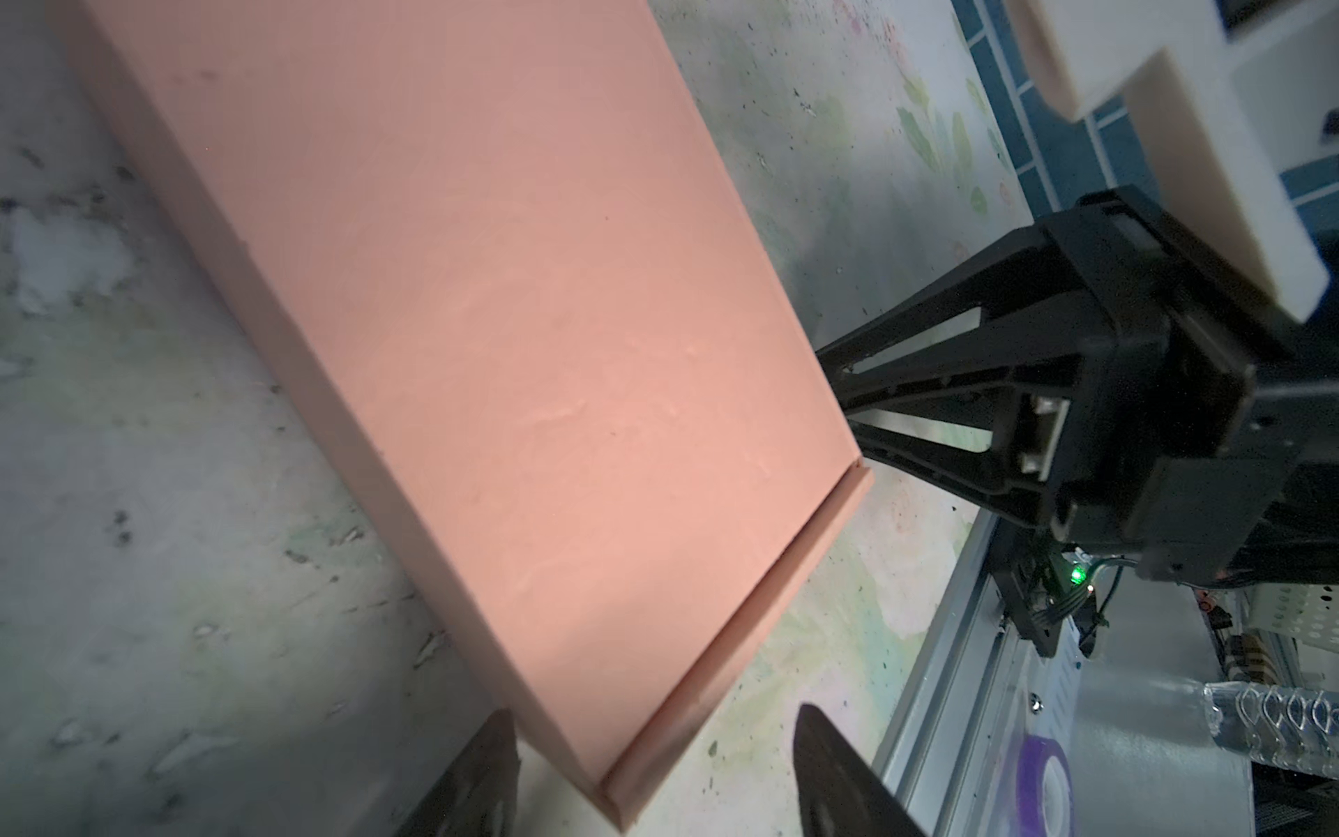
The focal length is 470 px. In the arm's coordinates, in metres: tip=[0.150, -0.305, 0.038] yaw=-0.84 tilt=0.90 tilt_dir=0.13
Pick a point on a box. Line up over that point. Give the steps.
Box: pixel (443, 190)
Spot straight below the gripper: (647, 729)
Gap right in the image ≈ -0.049 m
Gap up in the image ≈ 0.087 m
Image right, in the arm's axes = (cos(yaw), sin(yaw)) = (cos(-0.84), sin(-0.84)) = (0.667, -0.745)
Image up, in the arm's axes = (-sin(yaw), cos(yaw)) = (0.745, 0.667)
Move = gap right × image right + gap up × image up = -0.049 × (0.667, -0.745) + 0.087 × (0.745, 0.667) = (0.032, 0.095) m
Target = tip + move = (0.150, -0.305) + (0.032, 0.095) = (0.182, -0.210) m
Distance to move = √(0.032² + 0.095²) = 0.100 m
Lined up already (within 0.02 m)? 0.100 ≥ 0.02, so no
